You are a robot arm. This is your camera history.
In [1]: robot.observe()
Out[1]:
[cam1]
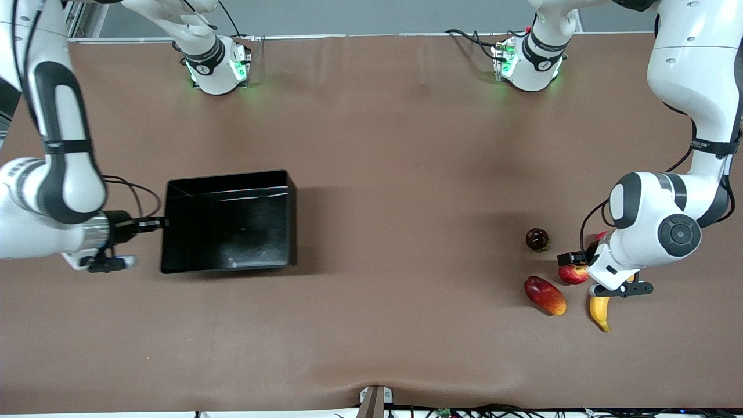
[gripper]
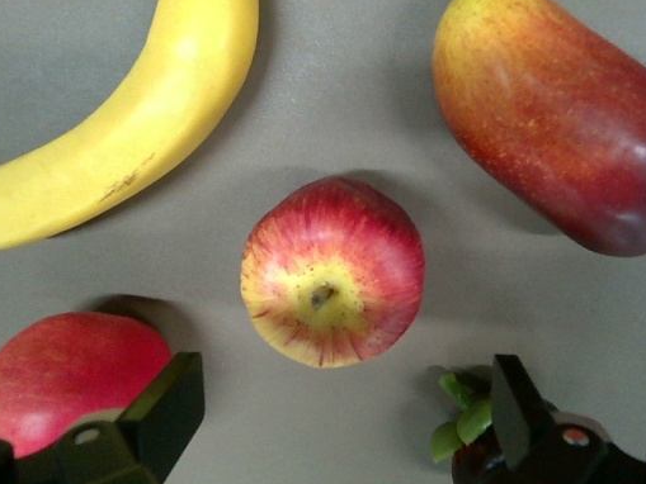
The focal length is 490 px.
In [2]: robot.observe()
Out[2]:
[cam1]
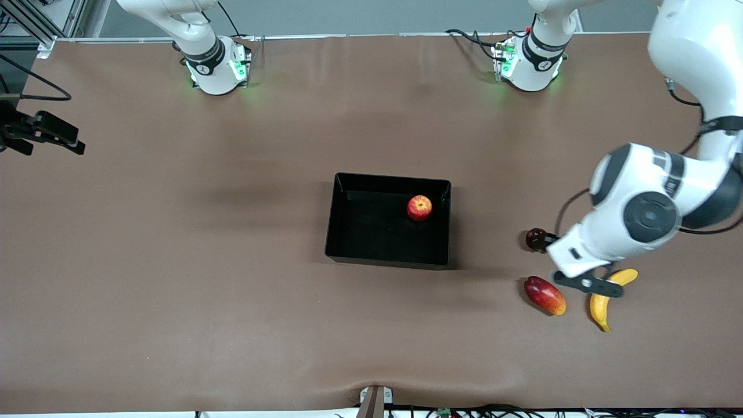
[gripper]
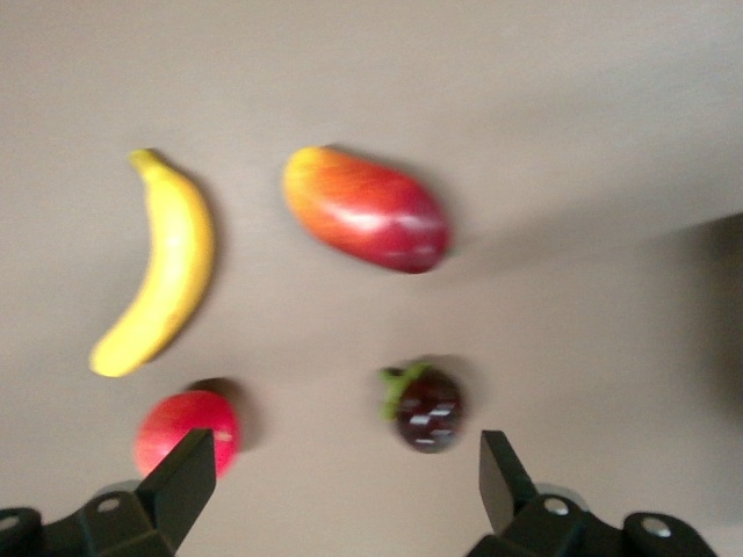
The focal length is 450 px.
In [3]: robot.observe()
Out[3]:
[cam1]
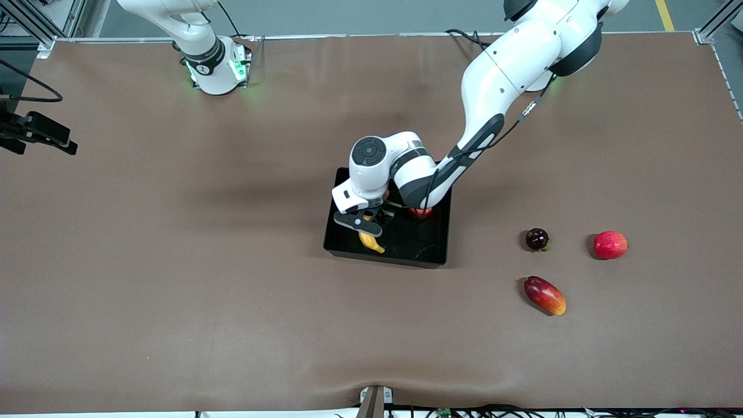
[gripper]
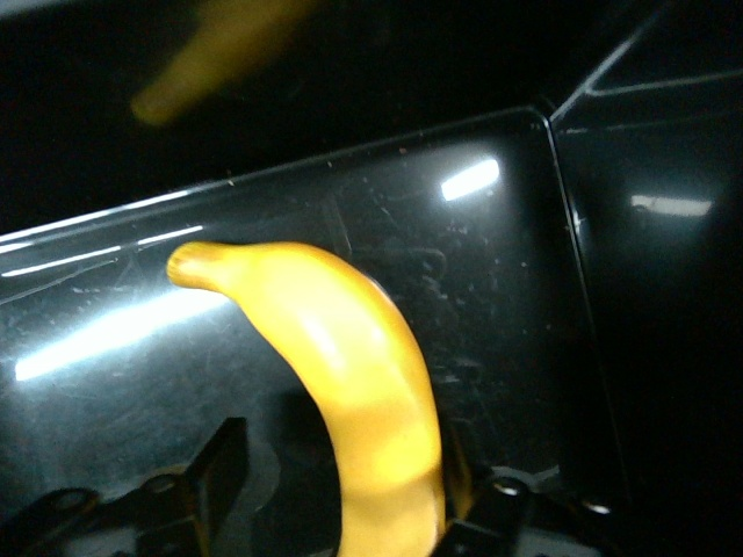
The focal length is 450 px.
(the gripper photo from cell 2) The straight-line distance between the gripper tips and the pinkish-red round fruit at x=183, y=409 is 23.3 cm.
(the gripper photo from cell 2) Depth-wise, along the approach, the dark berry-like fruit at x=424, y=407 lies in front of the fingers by 15.1 cm.
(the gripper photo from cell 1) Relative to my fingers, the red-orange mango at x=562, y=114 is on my right.
